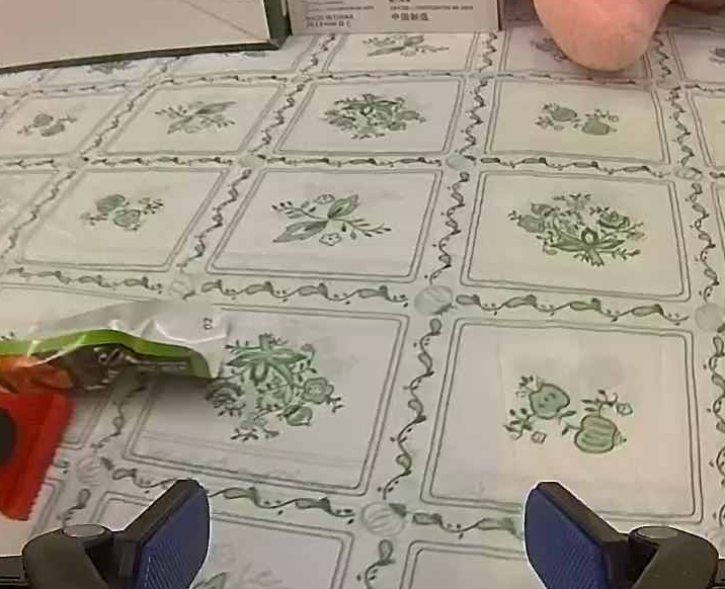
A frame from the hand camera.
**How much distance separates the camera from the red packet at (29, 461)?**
23.2 cm

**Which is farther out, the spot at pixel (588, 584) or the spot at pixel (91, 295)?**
the spot at pixel (91, 295)

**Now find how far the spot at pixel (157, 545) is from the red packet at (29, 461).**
15.5 cm

